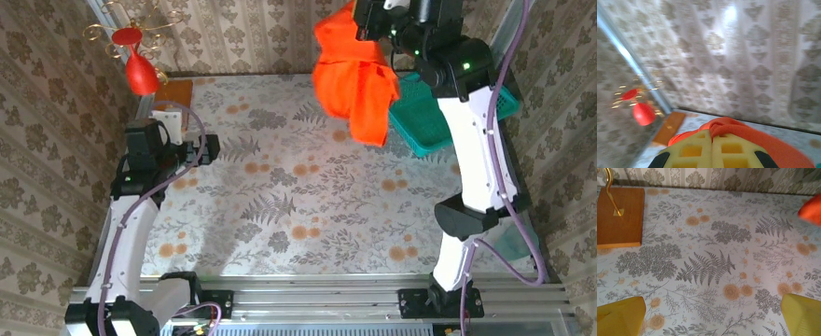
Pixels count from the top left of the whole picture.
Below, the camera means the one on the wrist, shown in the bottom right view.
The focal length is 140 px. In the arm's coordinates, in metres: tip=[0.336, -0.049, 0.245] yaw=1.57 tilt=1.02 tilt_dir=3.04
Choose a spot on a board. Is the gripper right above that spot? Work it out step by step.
Board: pixel (618, 217)
Going straight down, the gripper lands at: (694, 326)
Error right in the picture ≈ -0.226 m
Error up in the picture ≈ 0.260 m
Picture right, in the arm's axes = (cos(yaw), sin(yaw)) = (cos(1.57), sin(1.57)) = (0.001, 1.000)
Picture up, in the arm's axes = (-sin(yaw), cos(yaw)) = (-1.000, 0.001)
Move = error right × picture right + error up × picture up = -0.226 × (0.001, 1.000) + 0.260 × (-1.000, 0.001) = (-0.260, -0.226) m
Target = tip + move = (0.336, -0.049) + (-0.260, -0.226) = (0.076, -0.275) m
Length of the move = √((-0.260)² + (-0.226)²) = 0.344 m
Lined up (within 0.02 m)? 0.344 ≥ 0.02, so no
